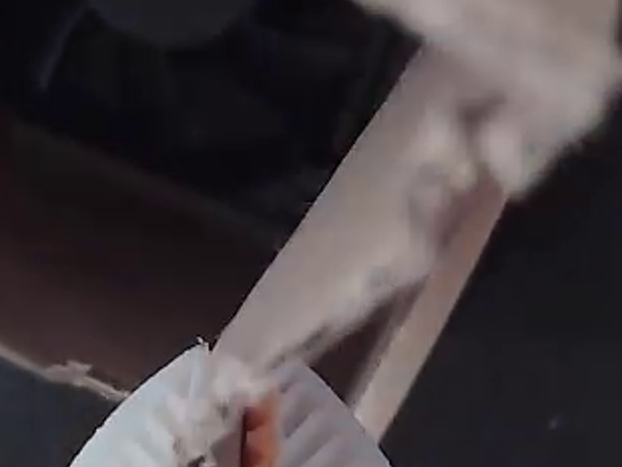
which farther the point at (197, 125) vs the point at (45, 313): point at (197, 125)
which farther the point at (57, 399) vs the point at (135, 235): point at (57, 399)
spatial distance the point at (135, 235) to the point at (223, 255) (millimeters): 20
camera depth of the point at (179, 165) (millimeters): 250
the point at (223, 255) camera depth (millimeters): 243
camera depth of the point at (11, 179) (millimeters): 235
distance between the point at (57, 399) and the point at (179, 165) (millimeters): 76
